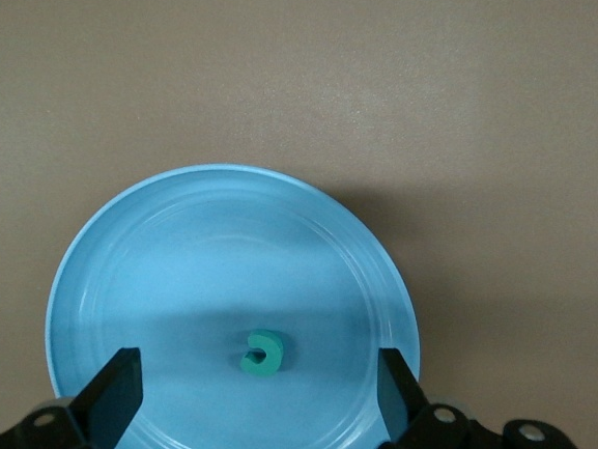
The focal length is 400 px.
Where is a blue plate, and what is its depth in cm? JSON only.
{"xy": [203, 256], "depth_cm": 22.6}
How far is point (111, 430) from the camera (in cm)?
12.4
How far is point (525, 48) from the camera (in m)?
0.203
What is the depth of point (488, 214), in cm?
21.3
